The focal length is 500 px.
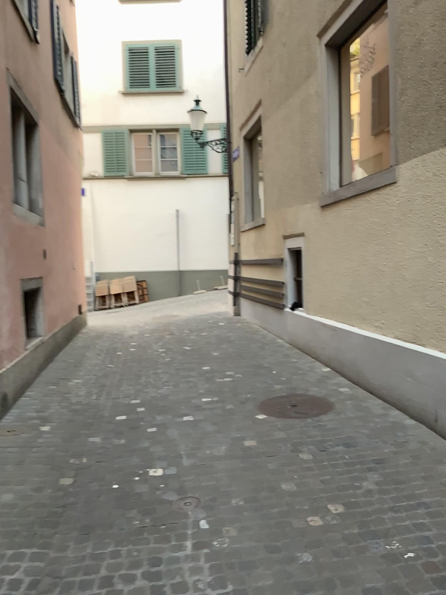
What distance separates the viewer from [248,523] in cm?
272

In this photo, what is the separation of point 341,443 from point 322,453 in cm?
22

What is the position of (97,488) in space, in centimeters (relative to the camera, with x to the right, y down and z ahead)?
(-81, 123, 319)

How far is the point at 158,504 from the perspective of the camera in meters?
2.96

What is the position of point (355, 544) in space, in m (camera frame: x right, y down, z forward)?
(0.66, 1.24, 2.49)

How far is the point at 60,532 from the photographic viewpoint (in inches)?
107

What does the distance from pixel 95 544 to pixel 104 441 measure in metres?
1.39

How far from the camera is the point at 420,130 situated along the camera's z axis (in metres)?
3.95

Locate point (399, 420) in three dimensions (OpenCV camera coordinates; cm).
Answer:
(145, 103, 410)

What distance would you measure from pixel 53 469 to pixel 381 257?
10.7 feet

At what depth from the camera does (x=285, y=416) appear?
4359 mm

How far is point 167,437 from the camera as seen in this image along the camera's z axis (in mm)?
4020

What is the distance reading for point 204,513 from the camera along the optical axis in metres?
2.83

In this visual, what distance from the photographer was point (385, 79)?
4691mm

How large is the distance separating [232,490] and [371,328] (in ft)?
8.00

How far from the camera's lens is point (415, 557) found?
2357 mm
